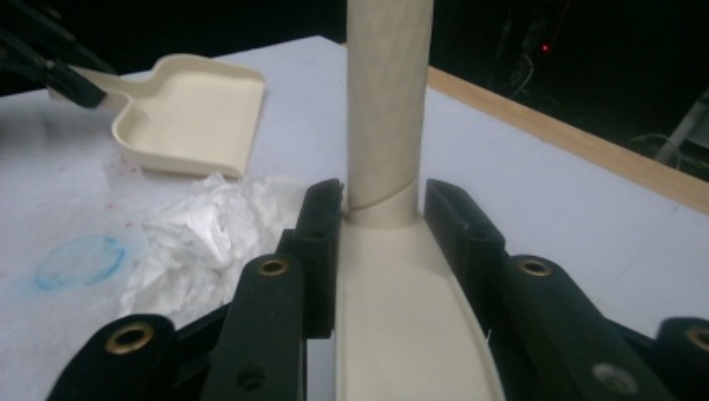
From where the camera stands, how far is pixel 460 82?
1.669ft

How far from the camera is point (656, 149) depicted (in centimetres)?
134.7

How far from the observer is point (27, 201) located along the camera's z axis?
0.878 ft

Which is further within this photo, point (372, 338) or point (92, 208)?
point (92, 208)

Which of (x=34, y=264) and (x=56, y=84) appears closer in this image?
(x=34, y=264)

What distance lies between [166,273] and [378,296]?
185 millimetres

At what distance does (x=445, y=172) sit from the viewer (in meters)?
0.31

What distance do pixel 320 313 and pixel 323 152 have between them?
26.0cm

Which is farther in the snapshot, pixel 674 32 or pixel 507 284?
pixel 674 32

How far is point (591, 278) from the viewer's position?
0.23 m

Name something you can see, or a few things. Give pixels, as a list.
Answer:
- brush handle (385, 109)
- paper (208, 234)

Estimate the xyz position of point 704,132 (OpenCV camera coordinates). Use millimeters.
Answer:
(1172, -229, 1202)

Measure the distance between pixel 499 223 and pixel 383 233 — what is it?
199 millimetres

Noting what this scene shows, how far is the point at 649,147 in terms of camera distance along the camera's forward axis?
1367 millimetres

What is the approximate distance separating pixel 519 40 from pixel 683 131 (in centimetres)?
73.6

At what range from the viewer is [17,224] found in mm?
249

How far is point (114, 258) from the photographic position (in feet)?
0.76

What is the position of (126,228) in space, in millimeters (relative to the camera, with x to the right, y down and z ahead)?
(-158, 18, 251)
